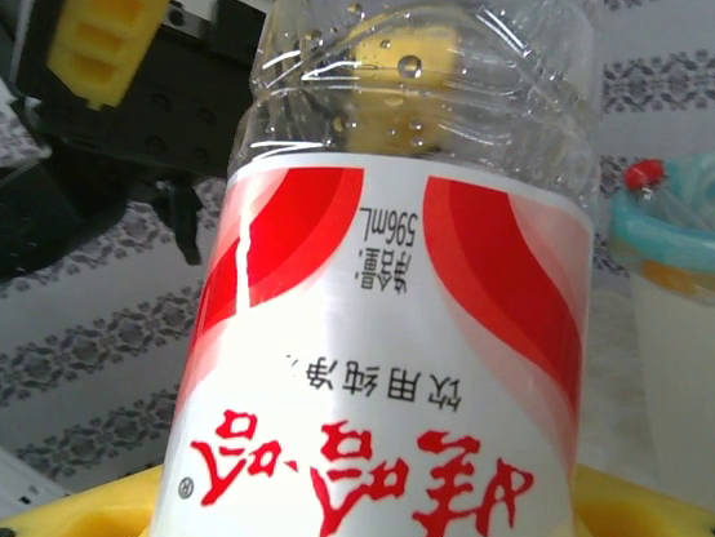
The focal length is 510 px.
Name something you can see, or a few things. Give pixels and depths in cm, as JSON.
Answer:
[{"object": "label", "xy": [400, 355], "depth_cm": 5.3}, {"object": "bin", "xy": [710, 291], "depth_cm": 31.6}]

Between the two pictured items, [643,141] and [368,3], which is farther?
[643,141]

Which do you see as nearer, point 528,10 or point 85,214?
point 528,10

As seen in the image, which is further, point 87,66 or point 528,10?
point 87,66

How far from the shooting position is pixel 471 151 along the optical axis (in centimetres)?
6.3

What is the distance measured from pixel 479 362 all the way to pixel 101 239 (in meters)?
0.68

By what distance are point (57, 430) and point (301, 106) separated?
76.5 cm

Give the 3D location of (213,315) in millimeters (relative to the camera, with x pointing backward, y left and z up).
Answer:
(-65, 18, -6)

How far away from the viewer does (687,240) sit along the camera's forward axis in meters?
0.32

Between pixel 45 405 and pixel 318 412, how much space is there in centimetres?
75.4

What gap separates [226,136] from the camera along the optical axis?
0.19 m

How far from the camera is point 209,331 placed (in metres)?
0.06

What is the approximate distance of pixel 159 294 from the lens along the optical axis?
688mm

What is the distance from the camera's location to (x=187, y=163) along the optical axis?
18.5 centimetres

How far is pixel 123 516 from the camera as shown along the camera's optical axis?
70 mm

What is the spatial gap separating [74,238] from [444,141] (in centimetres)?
26.1

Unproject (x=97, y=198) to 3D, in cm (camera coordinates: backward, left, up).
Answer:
(-27.2, 13.9, 3.8)

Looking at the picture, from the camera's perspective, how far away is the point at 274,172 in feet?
0.21
